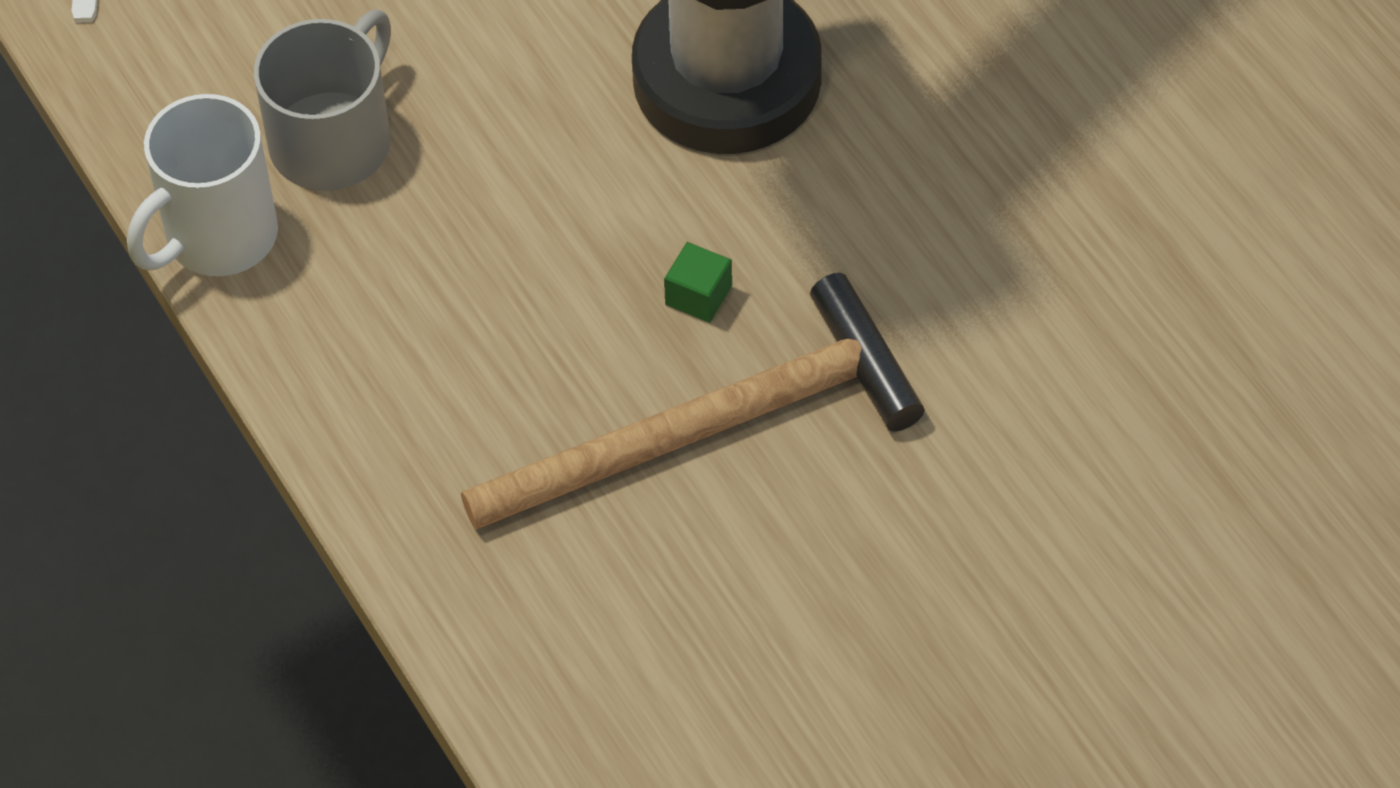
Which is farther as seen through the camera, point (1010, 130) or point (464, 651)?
point (1010, 130)

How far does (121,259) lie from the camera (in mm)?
3388

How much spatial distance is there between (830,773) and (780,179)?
43.5 centimetres

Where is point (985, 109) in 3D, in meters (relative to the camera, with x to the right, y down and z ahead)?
(0.189, -0.189, 2.397)

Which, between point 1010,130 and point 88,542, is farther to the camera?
point 88,542

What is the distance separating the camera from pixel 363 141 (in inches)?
92.26

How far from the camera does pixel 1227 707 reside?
2.153m

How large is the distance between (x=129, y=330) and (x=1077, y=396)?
1.318 m

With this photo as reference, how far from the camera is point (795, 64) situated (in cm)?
237.6

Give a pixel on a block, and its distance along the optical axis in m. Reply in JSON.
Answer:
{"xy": [698, 282], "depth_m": 2.286}

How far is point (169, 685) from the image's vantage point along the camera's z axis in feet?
10.308

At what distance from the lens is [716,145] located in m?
2.369

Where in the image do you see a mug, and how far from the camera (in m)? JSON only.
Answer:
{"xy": [325, 100], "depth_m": 2.405}

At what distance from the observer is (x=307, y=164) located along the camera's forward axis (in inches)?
92.42

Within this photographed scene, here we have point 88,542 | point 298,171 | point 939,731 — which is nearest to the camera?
point 939,731

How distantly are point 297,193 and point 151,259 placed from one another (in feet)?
0.396

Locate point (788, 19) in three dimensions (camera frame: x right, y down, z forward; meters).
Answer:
(0.059, -0.248, 2.397)

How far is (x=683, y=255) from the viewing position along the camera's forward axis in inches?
90.47

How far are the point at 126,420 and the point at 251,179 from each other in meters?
1.057
